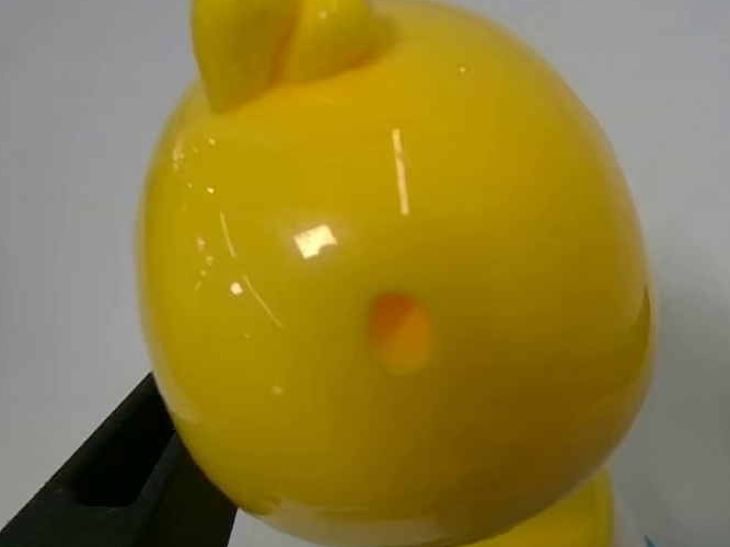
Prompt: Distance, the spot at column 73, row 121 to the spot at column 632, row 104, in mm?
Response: 203 millimeters or so.

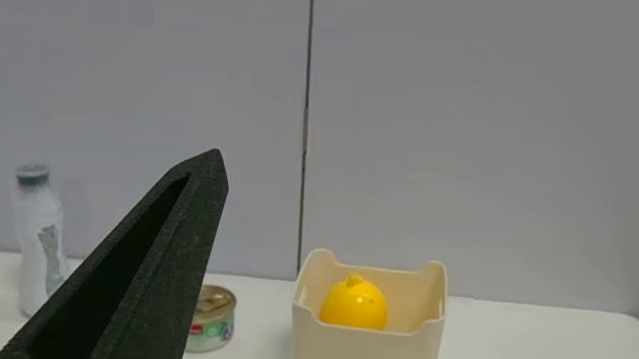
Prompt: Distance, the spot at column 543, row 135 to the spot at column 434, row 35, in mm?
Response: 155 millimeters or so.

